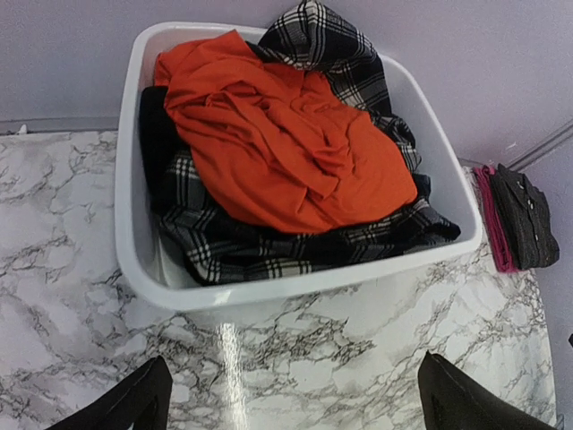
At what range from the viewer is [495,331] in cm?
46.7

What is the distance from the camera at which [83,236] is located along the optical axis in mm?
300

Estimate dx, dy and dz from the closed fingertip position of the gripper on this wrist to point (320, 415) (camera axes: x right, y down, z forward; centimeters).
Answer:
(3.3, 18.3, 22.2)

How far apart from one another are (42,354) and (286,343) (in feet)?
0.952

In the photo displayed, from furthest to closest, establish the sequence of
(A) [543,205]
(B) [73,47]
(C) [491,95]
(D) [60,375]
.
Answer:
(A) [543,205] > (C) [491,95] > (B) [73,47] > (D) [60,375]

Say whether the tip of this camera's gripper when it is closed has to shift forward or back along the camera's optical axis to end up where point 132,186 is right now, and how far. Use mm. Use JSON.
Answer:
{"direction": "forward", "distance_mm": 86}

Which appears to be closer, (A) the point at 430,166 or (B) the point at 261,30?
(B) the point at 261,30

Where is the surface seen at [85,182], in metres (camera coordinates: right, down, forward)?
(-0.265, -0.050, 0.323)

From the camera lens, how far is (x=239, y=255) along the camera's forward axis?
0.824 ft

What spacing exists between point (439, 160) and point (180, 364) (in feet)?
1.241

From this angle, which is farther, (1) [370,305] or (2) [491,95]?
(2) [491,95]

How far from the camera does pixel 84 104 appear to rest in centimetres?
33.8

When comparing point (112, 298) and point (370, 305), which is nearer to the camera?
point (112, 298)

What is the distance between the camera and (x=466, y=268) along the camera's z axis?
49.4 cm

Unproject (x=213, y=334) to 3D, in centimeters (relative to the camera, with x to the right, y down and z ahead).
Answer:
(-8.8, 12.7, 31.5)

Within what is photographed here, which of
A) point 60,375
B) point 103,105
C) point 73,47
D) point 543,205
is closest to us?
point 60,375

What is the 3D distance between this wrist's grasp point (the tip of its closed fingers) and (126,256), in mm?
124

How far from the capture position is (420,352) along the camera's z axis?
0.394m

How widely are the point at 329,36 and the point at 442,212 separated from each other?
0.773 feet

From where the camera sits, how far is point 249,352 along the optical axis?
320 mm

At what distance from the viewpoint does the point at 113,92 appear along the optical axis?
0.337 meters

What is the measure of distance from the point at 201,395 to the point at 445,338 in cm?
37.2

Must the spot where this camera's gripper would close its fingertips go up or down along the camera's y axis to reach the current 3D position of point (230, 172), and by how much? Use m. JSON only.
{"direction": "up", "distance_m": 0.091}

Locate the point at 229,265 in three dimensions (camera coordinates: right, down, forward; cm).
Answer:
(-5.4, 3.8, 25.5)

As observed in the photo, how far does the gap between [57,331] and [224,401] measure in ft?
0.669

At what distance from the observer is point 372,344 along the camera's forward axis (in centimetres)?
37.5

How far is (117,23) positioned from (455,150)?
0.672 m
